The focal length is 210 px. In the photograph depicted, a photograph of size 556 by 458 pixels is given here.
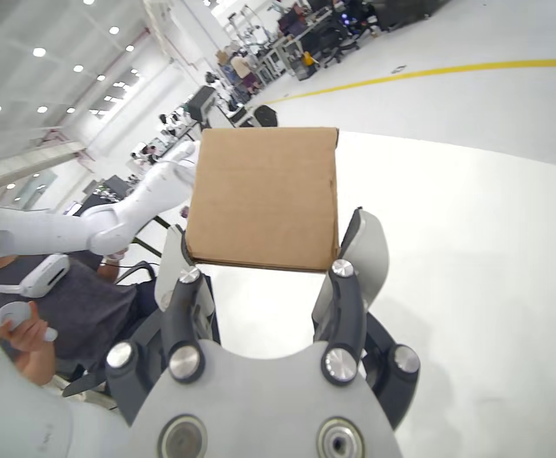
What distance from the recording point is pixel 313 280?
38.6 cm

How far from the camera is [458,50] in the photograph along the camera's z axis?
162.1cm

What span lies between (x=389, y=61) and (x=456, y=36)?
2.192 ft

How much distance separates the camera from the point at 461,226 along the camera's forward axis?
0.28 meters

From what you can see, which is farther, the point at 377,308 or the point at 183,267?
the point at 377,308

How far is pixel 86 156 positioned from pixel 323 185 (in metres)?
7.27

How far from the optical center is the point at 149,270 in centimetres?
94.7

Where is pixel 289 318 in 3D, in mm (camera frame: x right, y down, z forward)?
(27, 181, 370)

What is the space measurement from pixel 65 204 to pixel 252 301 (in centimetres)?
690.5

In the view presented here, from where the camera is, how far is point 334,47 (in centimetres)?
340.8

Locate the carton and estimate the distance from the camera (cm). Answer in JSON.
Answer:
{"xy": [265, 195], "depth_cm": 11.2}

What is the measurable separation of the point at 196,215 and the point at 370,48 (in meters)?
4.09

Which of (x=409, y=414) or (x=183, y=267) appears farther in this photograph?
(x=409, y=414)

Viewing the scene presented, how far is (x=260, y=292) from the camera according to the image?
450 millimetres

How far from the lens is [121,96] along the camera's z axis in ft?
17.52

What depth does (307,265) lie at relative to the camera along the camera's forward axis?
4.01 inches

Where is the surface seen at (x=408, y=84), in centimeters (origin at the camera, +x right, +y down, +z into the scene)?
(121.0, -121.4, 177.1)

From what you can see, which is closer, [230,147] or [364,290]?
[364,290]
